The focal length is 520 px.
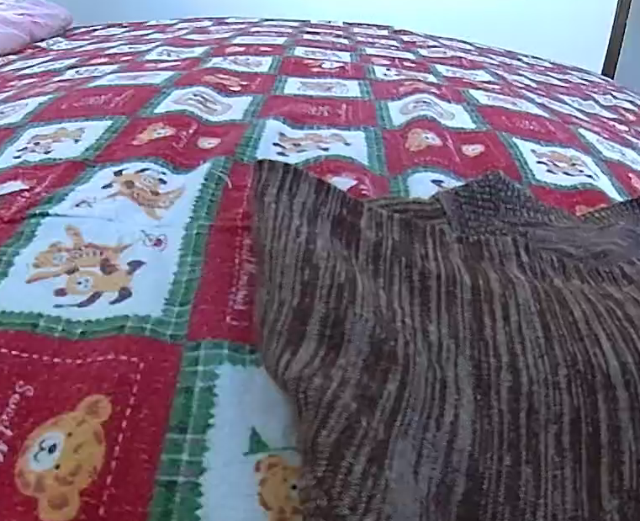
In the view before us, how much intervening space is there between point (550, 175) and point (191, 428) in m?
0.275

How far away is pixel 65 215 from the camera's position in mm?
214

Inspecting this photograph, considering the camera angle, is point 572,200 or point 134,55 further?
point 134,55

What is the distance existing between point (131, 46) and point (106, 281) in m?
0.619

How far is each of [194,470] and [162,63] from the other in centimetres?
52.4

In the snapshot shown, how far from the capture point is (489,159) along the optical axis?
31.4cm

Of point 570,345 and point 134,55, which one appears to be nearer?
point 570,345

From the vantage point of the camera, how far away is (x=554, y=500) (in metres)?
0.100

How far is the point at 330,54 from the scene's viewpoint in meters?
0.622

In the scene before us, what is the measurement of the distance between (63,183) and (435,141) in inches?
8.96

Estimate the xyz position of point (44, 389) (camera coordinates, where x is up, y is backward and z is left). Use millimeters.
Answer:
(-33, -127, 78)

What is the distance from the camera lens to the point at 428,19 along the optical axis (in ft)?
5.899

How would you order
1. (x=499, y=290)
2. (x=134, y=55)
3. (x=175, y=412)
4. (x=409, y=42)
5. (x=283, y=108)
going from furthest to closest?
(x=409, y=42) → (x=134, y=55) → (x=283, y=108) → (x=499, y=290) → (x=175, y=412)

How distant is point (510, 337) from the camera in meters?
0.145

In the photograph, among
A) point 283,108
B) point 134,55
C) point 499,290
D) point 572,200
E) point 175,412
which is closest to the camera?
point 175,412

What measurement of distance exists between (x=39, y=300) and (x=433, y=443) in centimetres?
13.7

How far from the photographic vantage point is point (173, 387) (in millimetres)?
136

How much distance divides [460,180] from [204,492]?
22.2cm

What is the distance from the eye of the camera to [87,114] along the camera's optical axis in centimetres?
35.5

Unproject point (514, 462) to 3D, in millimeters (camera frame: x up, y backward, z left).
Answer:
(-45, -108, -46)

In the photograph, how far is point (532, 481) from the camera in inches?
4.09

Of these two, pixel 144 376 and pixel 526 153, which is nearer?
pixel 144 376

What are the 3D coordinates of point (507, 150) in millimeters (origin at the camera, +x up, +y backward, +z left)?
(81, -333, -126)
